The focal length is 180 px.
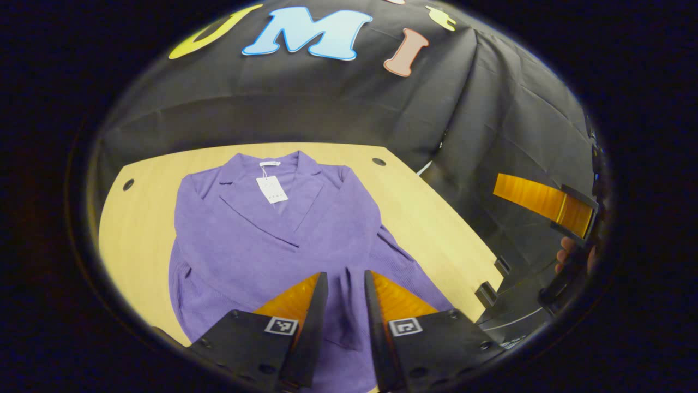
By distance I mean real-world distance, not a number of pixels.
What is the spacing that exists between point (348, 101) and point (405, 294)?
2.267ft

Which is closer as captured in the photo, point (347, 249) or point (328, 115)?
point (347, 249)

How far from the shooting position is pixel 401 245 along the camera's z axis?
353 mm

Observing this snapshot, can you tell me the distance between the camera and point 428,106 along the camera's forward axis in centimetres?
66.1

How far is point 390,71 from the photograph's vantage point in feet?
1.675

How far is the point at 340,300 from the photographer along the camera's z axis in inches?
8.43

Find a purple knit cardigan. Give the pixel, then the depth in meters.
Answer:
(262, 239), 0.259 meters

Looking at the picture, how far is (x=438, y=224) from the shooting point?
0.452 m

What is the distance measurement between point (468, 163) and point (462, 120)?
24.2 cm

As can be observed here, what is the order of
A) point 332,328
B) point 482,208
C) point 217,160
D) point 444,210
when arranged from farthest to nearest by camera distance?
point 482,208
point 444,210
point 217,160
point 332,328

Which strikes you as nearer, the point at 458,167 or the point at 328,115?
the point at 328,115

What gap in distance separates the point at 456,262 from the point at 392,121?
0.705 meters

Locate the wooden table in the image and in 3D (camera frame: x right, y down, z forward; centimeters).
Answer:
(436,224), at (25.1, 8.1, 45.2)

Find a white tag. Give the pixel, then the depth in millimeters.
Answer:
(271,189), 373 millimeters

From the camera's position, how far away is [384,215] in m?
0.418

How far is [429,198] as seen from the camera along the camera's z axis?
22.04 inches

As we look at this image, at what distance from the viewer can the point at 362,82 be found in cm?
52.5

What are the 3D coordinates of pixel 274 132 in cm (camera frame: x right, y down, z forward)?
(-27.5, -27.6, 55.7)

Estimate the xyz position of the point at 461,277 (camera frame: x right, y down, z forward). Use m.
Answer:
(0.270, 0.213, 0.314)

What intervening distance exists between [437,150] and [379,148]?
341 mm
